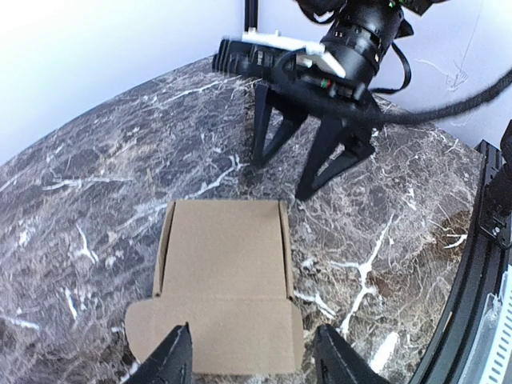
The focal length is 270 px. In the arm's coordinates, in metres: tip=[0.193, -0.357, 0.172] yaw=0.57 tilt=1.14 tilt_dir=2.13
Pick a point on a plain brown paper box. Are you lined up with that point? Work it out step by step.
Plain brown paper box: pixel (225, 279)
Where the gripper would land, going straight down: (251, 364)
Error right in the image ≈ -0.021 m
Error up in the image ≈ 0.068 m
Image right, in the arm's axes = (cos(yaw), sin(yaw)) = (cos(0.57), sin(0.57)) = (0.842, 0.540)
Image up, in the arm's axes = (-sin(yaw), cos(yaw)) = (-0.540, 0.842)
Move = error right × image right + error up × image up = -0.021 × (0.842, 0.540) + 0.068 × (-0.540, 0.842) = (-0.054, 0.046) m
Goal = tip + move = (0.193, -0.357) + (-0.054, 0.046) = (0.139, -0.311) m
Distance to move = √((-0.054)² + 0.046²) = 0.071 m
Lined up (within 0.02 m)? 0.071 ≥ 0.02, so no
